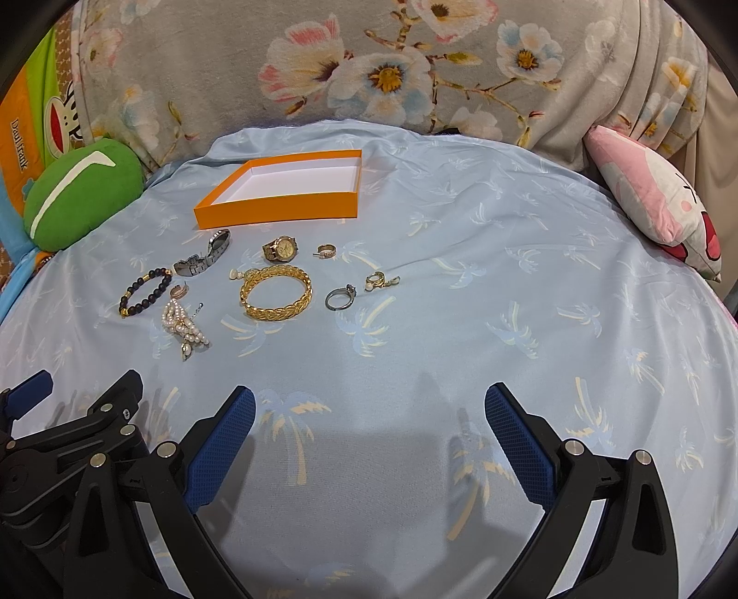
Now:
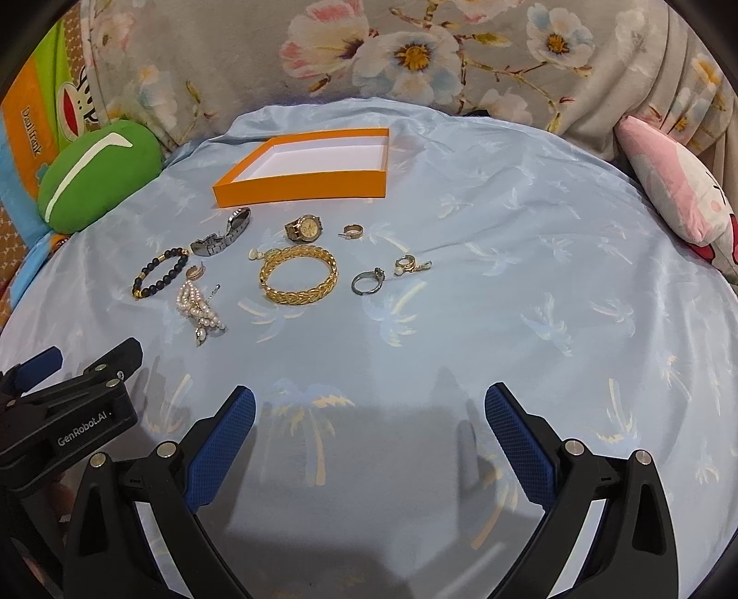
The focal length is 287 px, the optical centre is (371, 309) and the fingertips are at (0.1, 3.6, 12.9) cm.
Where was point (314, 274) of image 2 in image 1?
[290, 292]
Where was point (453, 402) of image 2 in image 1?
[425, 407]
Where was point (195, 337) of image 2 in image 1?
[181, 352]
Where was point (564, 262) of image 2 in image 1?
[530, 272]
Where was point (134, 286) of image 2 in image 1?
[120, 304]
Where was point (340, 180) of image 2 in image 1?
[314, 202]
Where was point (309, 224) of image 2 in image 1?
[285, 245]
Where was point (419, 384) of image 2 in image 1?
[390, 391]
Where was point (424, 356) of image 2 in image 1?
[394, 365]
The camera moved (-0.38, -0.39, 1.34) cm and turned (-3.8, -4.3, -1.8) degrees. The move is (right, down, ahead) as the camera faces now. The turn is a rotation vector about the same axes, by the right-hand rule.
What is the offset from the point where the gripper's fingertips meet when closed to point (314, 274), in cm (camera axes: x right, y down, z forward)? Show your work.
Same point in image 1: (290, 292)
Lens distortion: small
Corrected for the turn = (290, 292) rotated by (3.8, 4.3, 1.8) degrees = (313, 271)
Shift in y = 271 - 274 = -3 px, too small to triangulate
Estimated depth ≈ 20.7 cm
Right of the camera = (x - centre x) × depth / focal length = (314 - 371) × 20.7 / 287 = -4.1 cm
Down from the camera = (y - centre y) × depth / focal length = (274 - 309) × 20.7 / 287 = -2.5 cm
From the fingertips = (right, down, depth) - fingertips = (-4.1, -2.5, 20.7) - (0.1, 3.6, 12.9) = (-4.2, -6.1, 7.8) cm
If I closed now, would that point be between the fingertips? no
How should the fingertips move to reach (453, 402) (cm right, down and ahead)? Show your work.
Same point in image 1: (425, 407)
Lens distortion: too large to triangulate
Estimated depth ≈ 13.6 cm
Right of the camera ≈ 4.2 cm
Down from the camera ≈ 4.7 cm
From the fingertips = (right, down, depth) - fingertips = (4.2, 4.7, 13.6) - (0.1, 3.6, 12.9) = (4.1, 1.1, 0.7) cm
If I closed now, would that point be between the fingertips? maybe
